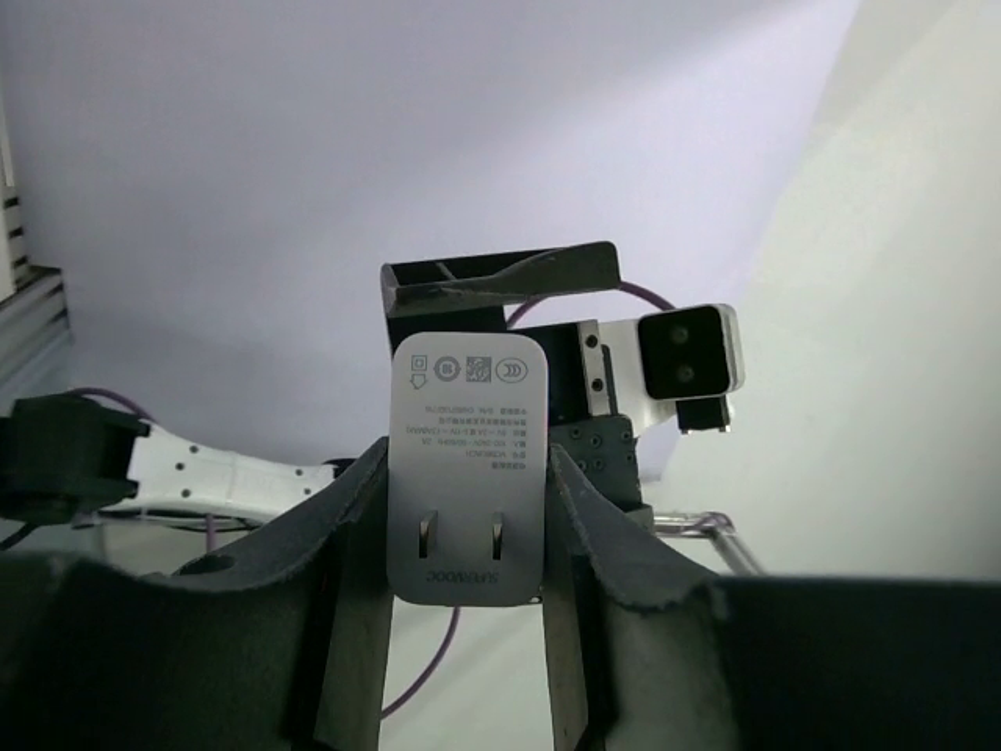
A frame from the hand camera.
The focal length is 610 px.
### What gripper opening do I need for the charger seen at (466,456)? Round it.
3 cm.

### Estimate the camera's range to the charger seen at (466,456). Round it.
12 cm.

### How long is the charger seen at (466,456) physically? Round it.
5 cm.

